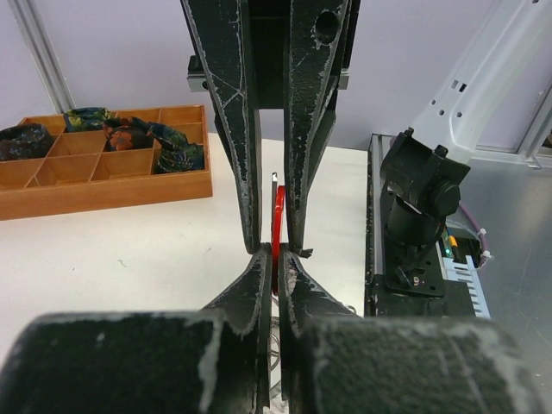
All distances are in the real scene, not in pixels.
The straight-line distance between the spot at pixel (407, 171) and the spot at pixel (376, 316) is 0.166 meters.
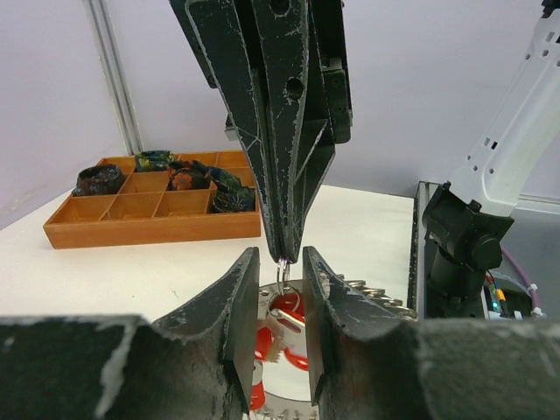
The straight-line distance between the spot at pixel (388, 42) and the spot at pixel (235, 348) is 0.664 meters.
